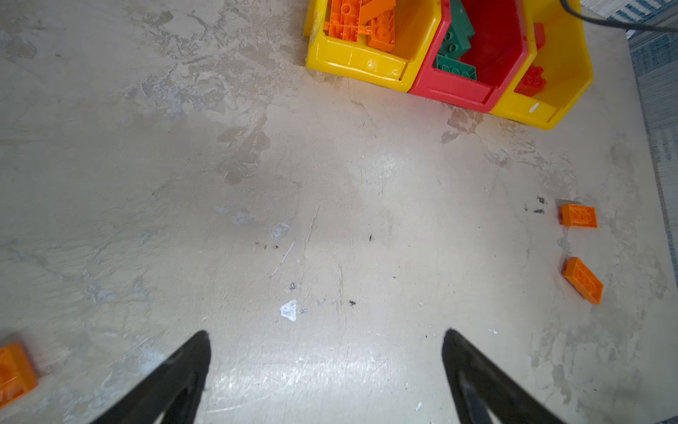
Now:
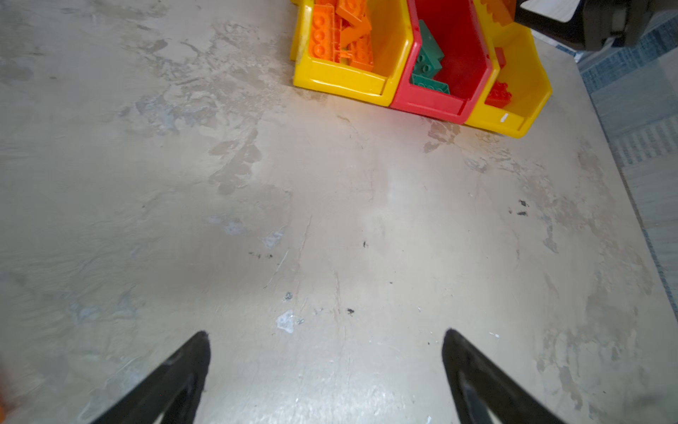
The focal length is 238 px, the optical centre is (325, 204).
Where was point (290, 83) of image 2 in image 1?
[303, 62]
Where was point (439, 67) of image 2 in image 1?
[467, 46]
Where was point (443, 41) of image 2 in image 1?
[476, 15]
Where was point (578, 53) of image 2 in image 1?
[632, 28]
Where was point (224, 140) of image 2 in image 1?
[232, 126]
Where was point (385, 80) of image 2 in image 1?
[405, 63]
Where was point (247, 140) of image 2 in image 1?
[256, 126]
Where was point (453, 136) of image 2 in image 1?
[475, 126]
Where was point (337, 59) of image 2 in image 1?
[354, 37]
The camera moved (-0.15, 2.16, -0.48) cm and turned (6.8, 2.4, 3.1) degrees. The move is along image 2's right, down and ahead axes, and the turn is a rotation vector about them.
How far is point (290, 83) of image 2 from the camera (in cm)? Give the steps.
In image 1: (303, 62)
Lens distortion: small, but non-square pixels can throw off triangulation
Depth by eye ≈ 28.2 cm
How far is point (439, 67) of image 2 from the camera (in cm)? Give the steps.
In image 1: (467, 46)
Lens distortion: small, but non-square pixels can throw off triangulation
Depth by eye ≈ 33.1 cm
